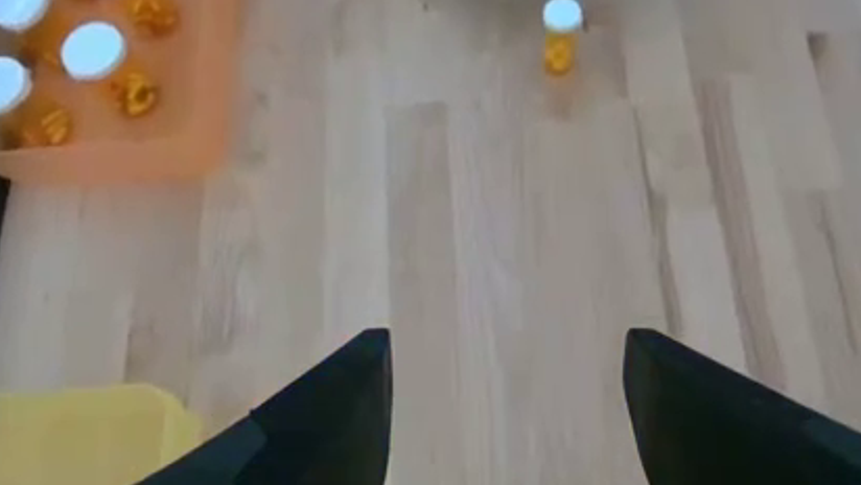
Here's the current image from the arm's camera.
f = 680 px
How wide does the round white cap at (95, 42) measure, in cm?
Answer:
4.7 cm
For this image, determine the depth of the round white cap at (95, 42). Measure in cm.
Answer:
48.4 cm
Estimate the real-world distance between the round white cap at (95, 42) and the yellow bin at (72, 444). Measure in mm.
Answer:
282 mm
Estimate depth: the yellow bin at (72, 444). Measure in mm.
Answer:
454 mm
